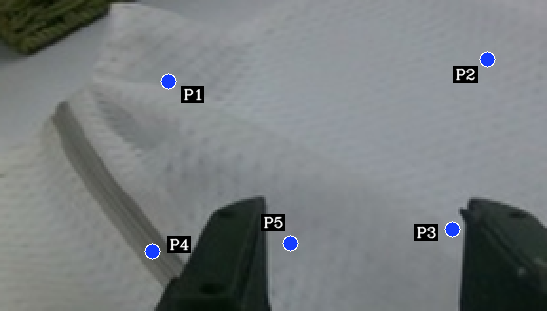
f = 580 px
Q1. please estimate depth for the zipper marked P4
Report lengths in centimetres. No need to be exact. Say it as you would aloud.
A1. Twenty-one centimetres

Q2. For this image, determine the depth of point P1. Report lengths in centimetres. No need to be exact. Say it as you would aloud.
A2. Twenty-six centimetres

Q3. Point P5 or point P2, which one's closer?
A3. Point P5

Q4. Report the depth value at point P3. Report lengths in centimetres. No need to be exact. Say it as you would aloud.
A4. Nineteen centimetres

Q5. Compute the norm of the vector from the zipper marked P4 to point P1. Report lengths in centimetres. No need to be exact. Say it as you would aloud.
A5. Eight centimetres

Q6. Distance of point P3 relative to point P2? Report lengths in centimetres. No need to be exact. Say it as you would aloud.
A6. Nine centimetres

